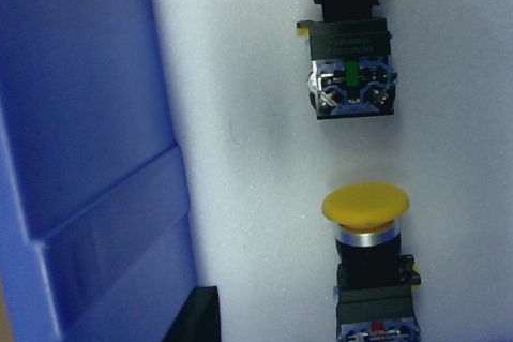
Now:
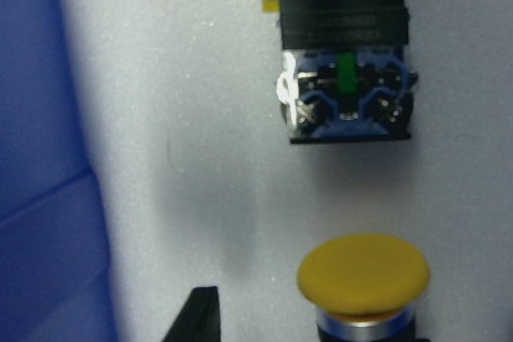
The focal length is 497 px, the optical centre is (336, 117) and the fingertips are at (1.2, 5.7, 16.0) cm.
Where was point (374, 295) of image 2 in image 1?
[372, 214]
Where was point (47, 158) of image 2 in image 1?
[153, 135]
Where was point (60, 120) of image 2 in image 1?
[158, 109]
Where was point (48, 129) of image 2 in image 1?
[153, 115]
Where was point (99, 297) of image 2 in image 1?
[182, 233]
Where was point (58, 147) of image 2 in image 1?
[158, 128]
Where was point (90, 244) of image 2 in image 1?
[177, 196]
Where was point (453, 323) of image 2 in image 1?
[429, 244]
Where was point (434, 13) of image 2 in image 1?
[409, 31]
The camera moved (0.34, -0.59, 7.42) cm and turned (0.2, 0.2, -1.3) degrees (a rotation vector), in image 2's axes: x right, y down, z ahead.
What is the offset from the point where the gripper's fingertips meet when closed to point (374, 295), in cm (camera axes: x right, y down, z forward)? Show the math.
Match in image 1: (372, 214)
Lens distortion: small
Without the rotation = (372, 214) rotated by (-0.2, -0.2, 1.3) degrees = (368, 217)
Shift in y = 217 - 295 = -78 px
Pixels from centre = 217 - 117 = 100 px
Depth = (focal length × move down - pixels from centre × move ahead) / shift = (497 × (-0.59) - 100 × 7.42) / (-78) = (-293.23 - 742) / (-78) = -1035.23 / (-78) = 13.3 cm
Right of the camera = (x - centre x) × depth / focal length = (374 - 336) × 13.3 / 497 = 1.0 cm
Down from the camera = (y - centre y) × depth / focal length = (295 - 117) × 13.3 / 497 = 4.8 cm
From the fingertips = (right, down, depth) - fingertips = (1.0, 4.8, 13.3) - (1.2, 5.7, 16.0) = (-0.2, -0.9, -2.7) cm
Is that point where the fingertips would close? maybe
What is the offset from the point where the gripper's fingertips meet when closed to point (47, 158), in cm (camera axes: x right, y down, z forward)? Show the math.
Match in image 1: (153, 135)
Lens distortion: small
Without the rotation = (153, 135) rotated by (-0.2, -0.2, 1.3) degrees = (151, 133)
Shift in x = 151 - 47 = 104 px
Pixels from centre = 151 - 336 = -185 px
Depth = (focal length × move right - pixels from centre × move ahead) / shift = (497 × 0.34 - (-185) × 7.42) / 104 = (168.98 - (-1372.7)) / 104 = 1541.68 / 104 = 14.8 cm
Right of the camera = (x - centre x) × depth / focal length = (47 - 336) × 14.8 / 497 = -8.6 cm
Down from the camera = (y - centre y) × depth / focal length = (158 - 117) × 14.8 / 497 = 1.2 cm
From the fingertips = (right, down, depth) - fingertips = (-8.6, 1.2, 14.8) - (1.2, 5.7, 16.0) = (-9.8, -4.5, -1.2) cm
Is that point where the fingertips would close? no
